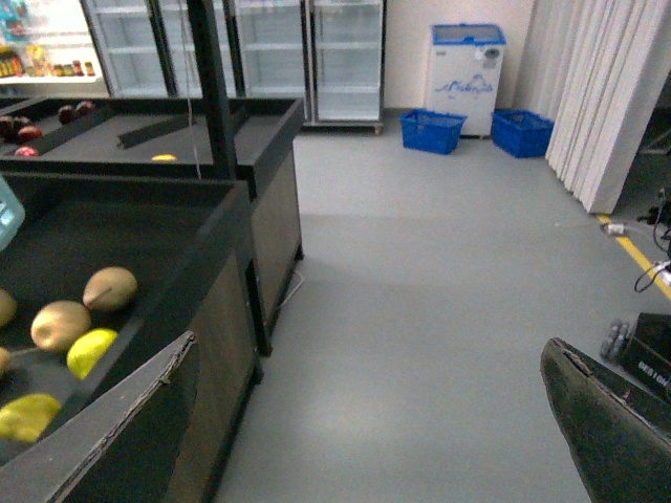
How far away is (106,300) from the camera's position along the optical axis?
72.2 centimetres

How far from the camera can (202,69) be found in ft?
3.106

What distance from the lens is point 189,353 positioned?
0.092 meters

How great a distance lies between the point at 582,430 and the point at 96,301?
2.571ft

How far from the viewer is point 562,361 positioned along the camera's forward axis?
92mm

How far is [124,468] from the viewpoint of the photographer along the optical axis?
0.071m

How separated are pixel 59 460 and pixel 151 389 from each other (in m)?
0.018

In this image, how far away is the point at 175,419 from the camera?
86 millimetres

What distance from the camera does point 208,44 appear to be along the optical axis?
0.918 m

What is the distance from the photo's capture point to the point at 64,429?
0.223 ft

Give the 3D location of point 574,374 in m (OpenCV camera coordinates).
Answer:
(0.050, 0.025, 0.087)

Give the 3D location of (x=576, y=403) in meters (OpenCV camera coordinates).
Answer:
(0.050, 0.031, 0.086)

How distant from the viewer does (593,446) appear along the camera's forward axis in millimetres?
82

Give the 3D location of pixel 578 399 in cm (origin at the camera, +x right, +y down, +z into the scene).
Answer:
(5.0, 3.0, 8.6)
